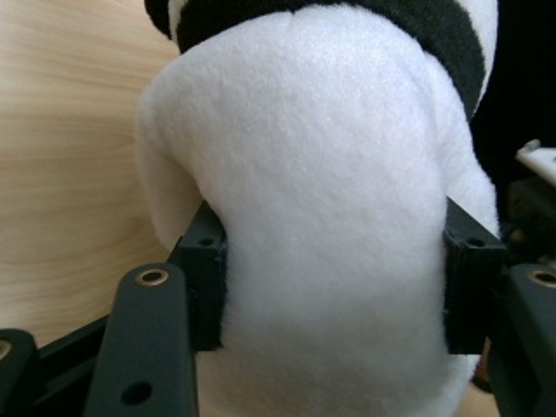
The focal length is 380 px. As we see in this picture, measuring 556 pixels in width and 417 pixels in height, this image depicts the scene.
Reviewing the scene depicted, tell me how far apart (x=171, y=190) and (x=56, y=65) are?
0.673 ft

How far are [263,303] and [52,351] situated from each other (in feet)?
0.13

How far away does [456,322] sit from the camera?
0.257ft

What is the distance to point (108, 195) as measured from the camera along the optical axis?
0.22m

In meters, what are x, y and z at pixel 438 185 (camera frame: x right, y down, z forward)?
(0.035, -0.005, 0.082)

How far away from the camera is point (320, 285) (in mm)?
78

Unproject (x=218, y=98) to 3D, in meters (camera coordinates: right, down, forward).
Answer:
(-0.014, -0.025, 0.086)

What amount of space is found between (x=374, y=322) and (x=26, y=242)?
0.17m

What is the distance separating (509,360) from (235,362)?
0.181 ft

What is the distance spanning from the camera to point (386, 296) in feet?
0.25

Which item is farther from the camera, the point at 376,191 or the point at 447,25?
the point at 447,25

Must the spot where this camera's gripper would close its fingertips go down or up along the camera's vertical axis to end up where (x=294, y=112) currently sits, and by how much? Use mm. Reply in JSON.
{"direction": "up", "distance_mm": 22}

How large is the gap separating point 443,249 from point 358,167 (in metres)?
0.03

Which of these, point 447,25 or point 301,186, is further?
point 447,25

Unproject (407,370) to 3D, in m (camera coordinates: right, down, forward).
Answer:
(0.028, 0.035, 0.079)

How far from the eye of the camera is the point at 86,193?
0.21 m

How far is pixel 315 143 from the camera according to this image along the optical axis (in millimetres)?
79

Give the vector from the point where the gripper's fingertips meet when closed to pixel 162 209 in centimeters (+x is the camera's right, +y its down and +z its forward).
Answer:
(-4.7, -0.2, 0.5)

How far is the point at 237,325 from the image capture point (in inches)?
3.28

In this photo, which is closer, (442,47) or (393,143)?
(393,143)

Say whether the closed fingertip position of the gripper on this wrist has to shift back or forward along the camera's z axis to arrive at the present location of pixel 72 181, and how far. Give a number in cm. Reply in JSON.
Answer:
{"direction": "forward", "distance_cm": 10.0}

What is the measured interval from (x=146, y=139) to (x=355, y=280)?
0.212 ft

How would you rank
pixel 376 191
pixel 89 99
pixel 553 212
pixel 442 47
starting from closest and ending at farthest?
pixel 376 191
pixel 442 47
pixel 553 212
pixel 89 99

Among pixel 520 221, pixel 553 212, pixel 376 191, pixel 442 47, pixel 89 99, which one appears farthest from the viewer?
pixel 89 99

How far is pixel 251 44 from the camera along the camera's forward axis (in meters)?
0.09

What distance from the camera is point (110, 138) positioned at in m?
0.25

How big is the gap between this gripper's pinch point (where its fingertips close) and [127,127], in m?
0.20
